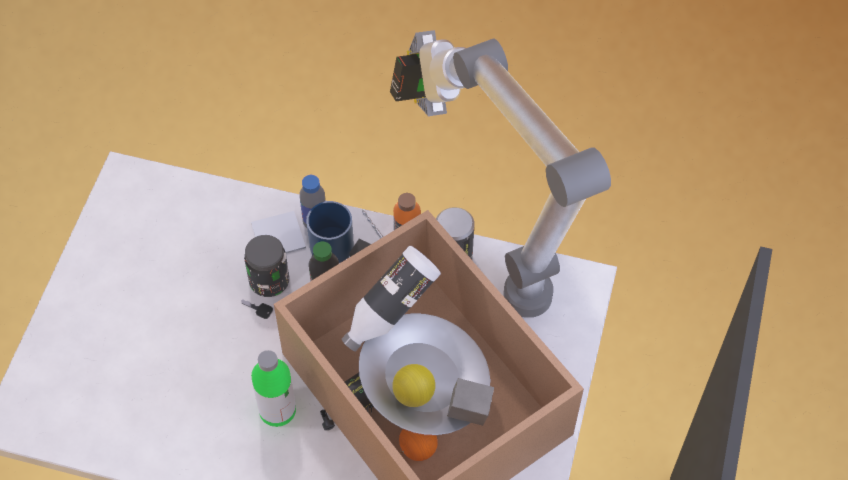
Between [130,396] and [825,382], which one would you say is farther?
[825,382]

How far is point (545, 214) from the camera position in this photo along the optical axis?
2.102 meters

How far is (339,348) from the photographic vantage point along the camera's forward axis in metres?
2.374

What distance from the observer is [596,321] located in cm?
240.6

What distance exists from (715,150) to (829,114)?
0.328 meters

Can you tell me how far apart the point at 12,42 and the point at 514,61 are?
133.9 centimetres

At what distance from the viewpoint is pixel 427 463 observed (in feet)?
7.435

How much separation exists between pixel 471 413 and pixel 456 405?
0.027 meters

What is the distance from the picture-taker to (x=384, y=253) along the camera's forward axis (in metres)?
2.309

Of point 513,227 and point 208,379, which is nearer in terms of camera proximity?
point 208,379

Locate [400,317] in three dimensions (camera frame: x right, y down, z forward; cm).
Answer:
(-3.7, 12.1, 221.4)

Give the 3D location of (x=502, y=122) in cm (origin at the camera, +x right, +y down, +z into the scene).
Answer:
(20.2, -30.3, 365.7)

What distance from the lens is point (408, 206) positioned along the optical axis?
2400 mm

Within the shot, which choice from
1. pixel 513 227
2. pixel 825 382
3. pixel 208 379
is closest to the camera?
pixel 208 379

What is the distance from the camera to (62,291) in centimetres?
243.3

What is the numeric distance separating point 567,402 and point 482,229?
1.364 m

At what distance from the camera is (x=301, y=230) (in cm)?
250.0
